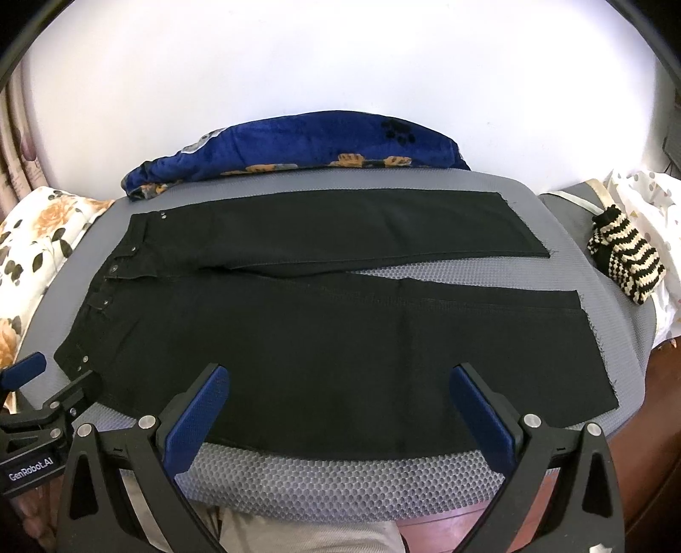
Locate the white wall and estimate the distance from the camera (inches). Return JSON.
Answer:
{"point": [340, 64], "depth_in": 16.3}
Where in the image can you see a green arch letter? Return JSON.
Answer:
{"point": null}
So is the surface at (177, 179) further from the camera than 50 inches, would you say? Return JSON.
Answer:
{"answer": false}
